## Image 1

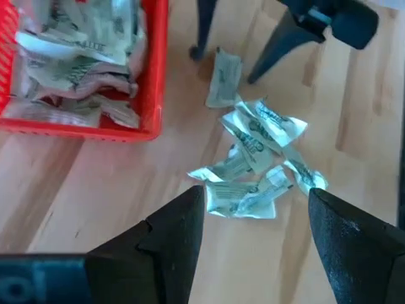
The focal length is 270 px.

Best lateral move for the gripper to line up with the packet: right.
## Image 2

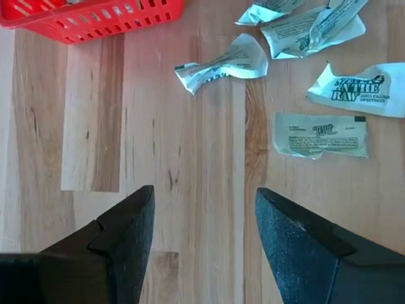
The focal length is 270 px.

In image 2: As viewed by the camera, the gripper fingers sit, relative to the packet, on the left.
